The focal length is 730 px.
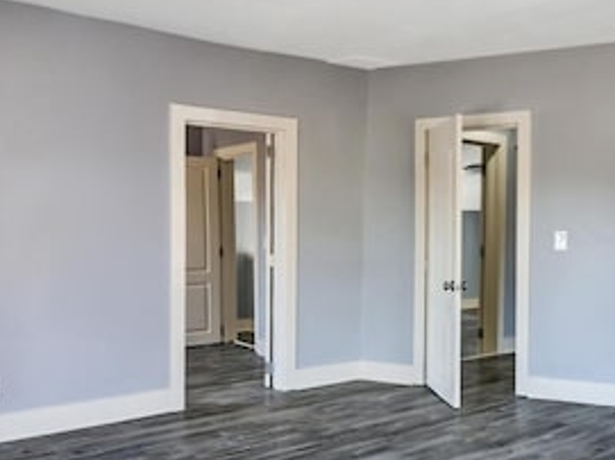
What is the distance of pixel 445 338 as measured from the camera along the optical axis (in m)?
5.26

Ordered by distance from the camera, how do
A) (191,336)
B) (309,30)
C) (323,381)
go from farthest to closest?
(191,336)
(323,381)
(309,30)

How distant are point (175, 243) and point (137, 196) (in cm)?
40

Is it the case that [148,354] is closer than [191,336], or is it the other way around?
[148,354]

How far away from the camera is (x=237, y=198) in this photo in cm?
835

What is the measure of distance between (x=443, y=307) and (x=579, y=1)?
240 cm

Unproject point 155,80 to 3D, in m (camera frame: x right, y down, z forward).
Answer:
(-0.96, -0.99, 5.14)

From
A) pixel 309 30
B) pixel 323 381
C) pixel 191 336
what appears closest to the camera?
pixel 309 30

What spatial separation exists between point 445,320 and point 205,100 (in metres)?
2.32

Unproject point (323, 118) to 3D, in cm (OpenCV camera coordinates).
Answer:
(15, -88, 586)

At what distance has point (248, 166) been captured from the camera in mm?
8300

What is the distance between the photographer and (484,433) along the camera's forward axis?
14.3ft

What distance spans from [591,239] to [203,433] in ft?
9.46

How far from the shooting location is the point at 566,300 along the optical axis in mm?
5019

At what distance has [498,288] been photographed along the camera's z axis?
700 cm

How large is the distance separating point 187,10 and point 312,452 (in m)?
2.71

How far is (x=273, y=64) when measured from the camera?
18.4 ft

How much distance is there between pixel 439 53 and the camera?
536 centimetres

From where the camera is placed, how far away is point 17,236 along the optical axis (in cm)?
469

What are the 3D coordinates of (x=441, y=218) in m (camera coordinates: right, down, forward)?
(1.02, -0.09, 5.43)

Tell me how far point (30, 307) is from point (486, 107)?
3.35m
